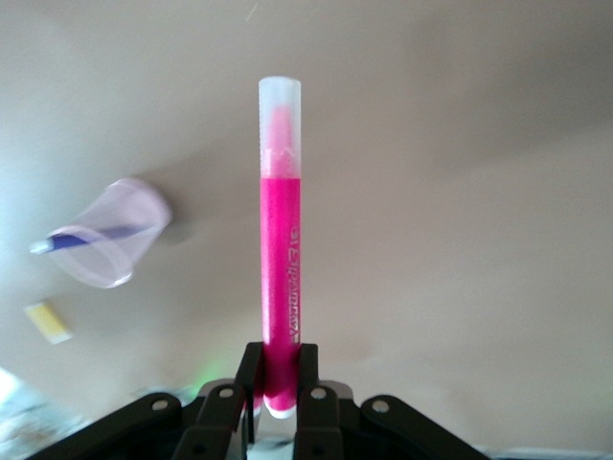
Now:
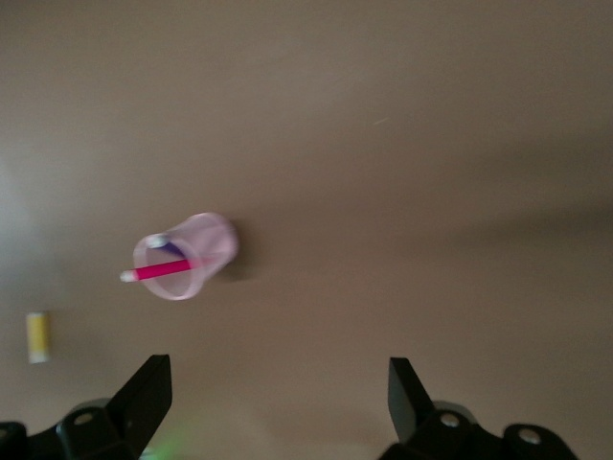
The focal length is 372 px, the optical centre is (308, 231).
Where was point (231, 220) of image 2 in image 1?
[149, 181]
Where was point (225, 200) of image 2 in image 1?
[131, 160]
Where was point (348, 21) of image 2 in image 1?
out of view
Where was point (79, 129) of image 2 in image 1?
out of view
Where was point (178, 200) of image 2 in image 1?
[87, 172]
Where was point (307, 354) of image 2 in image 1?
hidden
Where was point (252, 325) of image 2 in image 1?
[221, 278]
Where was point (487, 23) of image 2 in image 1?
out of view
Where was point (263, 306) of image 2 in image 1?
[223, 258]
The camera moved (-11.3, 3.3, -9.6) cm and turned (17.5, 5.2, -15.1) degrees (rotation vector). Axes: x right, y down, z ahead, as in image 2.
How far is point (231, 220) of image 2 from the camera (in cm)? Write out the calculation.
Match in image 1: (149, 181)
Lens distortion: small
With the camera's turn undone = (149, 181) rotated by (-17.5, -5.2, 15.1) degrees = (114, 249)
Disparity in x = 114 - 231 = -117 px
Pixels from centre = 114 - 308 = -194 px
Depth = (focal length × move right - pixels from centre × move ahead) / disparity = (372 × (-11.3) - (-194) × (-9.6)) / (-117) = (-4203.6 - 1862.4) / (-117) = -6066 / (-117) = 51.8 cm
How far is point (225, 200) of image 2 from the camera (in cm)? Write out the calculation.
Match in image 1: (131, 160)
Lens distortion: small
With the camera's turn undone = (131, 160) rotated by (-17.5, -5.2, 15.1) degrees = (105, 224)
Disparity in x = 105 - 225 = -120 px
Pixels from centre = 105 - 308 = -203 px
Depth = (focal length × move right - pixels from centre × move ahead) / disparity = (372 × (-11.3) - (-203) × (-9.6)) / (-120) = (-4203.6 - 1948.8) / (-120) = -6152.4 / (-120) = 51.3 cm
